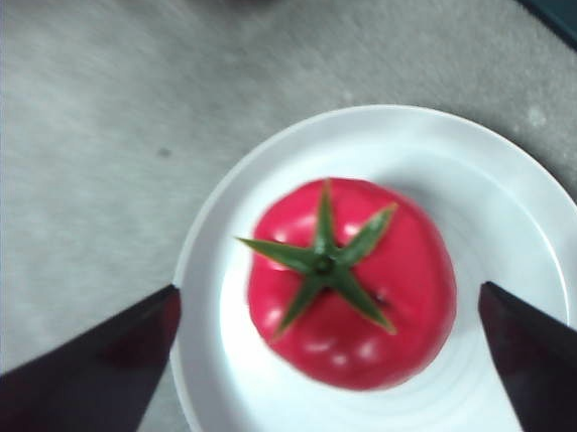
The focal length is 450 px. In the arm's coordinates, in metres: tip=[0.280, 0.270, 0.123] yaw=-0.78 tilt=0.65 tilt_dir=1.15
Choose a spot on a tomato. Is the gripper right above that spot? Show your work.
Tomato: at (349, 282)
Spot straight below the gripper: (354, 298)
Error right in the picture ~ -0.002 m
Error up in the picture ~ 0.005 m
Picture right, in the arm's axes = (cos(yaw), sin(yaw)) = (cos(-0.78), sin(-0.78)) = (0.711, -0.703)
Picture up, in the arm's axes = (-sin(yaw), cos(yaw)) = (0.703, 0.711)
Move = error right * picture right + error up * picture up = -0.002 * (0.711, -0.703) + 0.005 * (0.703, 0.711) = (0.002, 0.005) m
New position = tip + move = (0.280, 0.270) + (0.002, 0.005) = (0.282, 0.275) m
Length of the move = sqrt(0.002**2 + 0.005**2) = 0.005 m
Lined up (within 0.02 m)? 0.005 < 0.02, so yes
